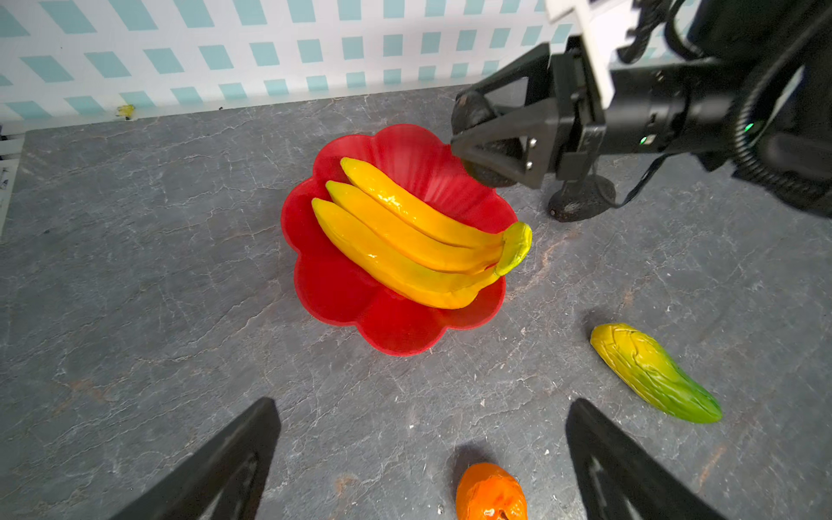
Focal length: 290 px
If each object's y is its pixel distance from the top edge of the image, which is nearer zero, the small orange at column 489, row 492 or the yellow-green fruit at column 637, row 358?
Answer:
the yellow-green fruit
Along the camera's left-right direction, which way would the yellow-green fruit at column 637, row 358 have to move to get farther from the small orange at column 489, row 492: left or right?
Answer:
right
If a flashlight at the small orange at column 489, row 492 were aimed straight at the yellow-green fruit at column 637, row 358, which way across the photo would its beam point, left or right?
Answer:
right
